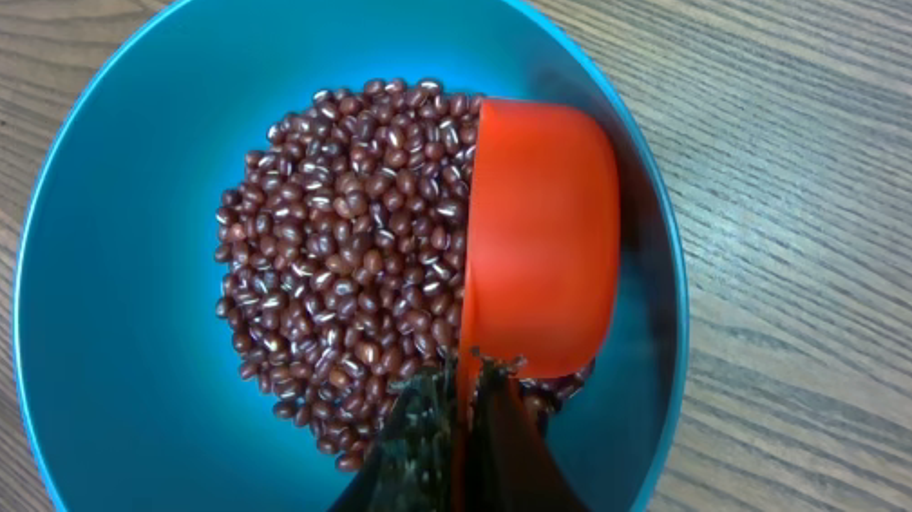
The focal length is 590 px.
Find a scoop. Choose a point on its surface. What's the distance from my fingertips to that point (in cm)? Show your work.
Where the fingertips would meet: at (473, 399), depth ~ 9.5 cm
Scoop: at (545, 189), depth ~ 11.5 cm
Ahead = object depth - fingertip depth = 11.5 - 9.5 = 2.0 cm
Right of the fingertips ~ 1.4 cm
Down from the fingertips ~ -3.4 cm
Total distance = sqrt(ahead**2 + right**2 + down**2) = sqrt(2.0**2 + 1.4**2 + (-3.4)**2) = 4.2 cm
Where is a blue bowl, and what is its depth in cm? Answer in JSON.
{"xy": [156, 433], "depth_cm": 16.7}
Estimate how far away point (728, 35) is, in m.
0.218
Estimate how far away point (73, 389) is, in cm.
15.5
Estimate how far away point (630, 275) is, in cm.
15.2
